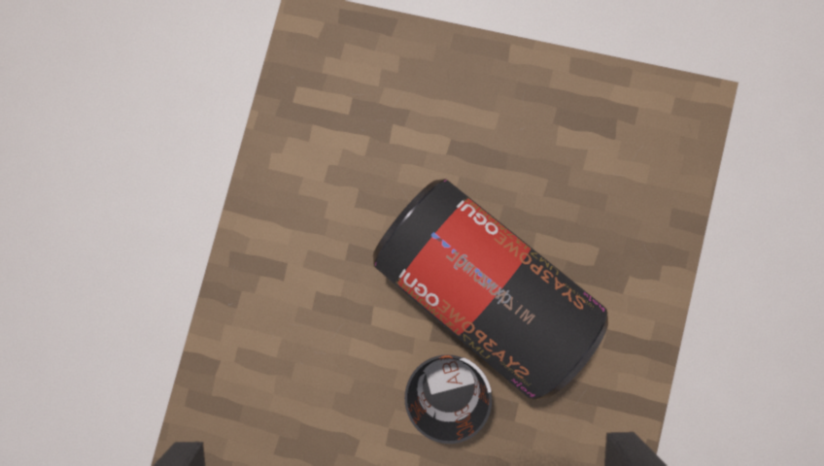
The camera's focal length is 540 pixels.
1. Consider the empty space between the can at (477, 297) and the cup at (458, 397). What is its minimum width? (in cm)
0.5
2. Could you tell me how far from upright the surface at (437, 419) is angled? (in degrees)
11
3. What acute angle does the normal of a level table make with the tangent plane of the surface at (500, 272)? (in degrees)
73
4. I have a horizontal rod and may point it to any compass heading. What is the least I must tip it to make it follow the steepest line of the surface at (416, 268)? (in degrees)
32
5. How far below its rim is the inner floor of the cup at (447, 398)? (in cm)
3.5
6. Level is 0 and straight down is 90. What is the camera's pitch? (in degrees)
83
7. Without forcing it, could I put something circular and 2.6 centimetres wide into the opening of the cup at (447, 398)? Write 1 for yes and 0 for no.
1
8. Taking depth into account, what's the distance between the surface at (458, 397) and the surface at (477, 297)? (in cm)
8.6
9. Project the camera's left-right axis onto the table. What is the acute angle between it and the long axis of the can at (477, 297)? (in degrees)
40
